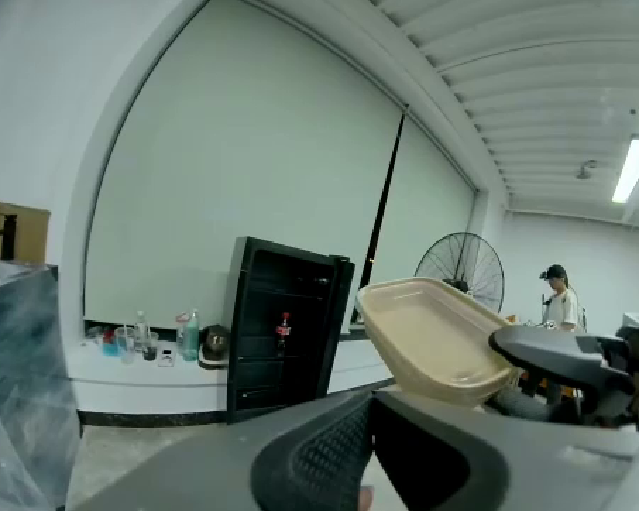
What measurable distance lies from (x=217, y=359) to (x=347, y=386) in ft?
3.153

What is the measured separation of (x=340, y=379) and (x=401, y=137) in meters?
2.164

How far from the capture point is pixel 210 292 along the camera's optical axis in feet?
3.769

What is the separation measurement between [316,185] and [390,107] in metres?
1.136

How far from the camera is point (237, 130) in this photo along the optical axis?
1.172 metres

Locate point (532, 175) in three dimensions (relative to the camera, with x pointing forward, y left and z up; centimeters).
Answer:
(217.5, -307.9, 136.6)

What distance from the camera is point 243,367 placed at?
990 mm

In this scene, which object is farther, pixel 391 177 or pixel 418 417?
pixel 391 177

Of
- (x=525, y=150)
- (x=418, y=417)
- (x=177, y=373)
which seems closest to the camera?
(x=418, y=417)

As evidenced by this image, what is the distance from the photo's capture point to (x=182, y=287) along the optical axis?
107.7cm

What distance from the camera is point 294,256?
77.9cm

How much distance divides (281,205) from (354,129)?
0.860 metres

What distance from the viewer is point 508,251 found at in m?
2.978

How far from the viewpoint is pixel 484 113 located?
1.757 m

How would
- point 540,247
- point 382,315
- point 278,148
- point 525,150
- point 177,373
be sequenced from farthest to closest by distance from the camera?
1. point 540,247
2. point 525,150
3. point 278,148
4. point 177,373
5. point 382,315

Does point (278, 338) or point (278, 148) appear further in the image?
point (278, 148)

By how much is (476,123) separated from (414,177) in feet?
3.998

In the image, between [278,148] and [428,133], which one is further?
[428,133]

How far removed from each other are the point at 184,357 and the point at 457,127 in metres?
3.128

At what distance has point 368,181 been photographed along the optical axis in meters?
1.665

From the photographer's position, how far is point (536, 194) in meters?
2.491

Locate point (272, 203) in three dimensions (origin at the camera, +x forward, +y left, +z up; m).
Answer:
(1.312, 0.284, 0.312)

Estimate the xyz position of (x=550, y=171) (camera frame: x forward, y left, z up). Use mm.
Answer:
(1871, -3131, 1372)
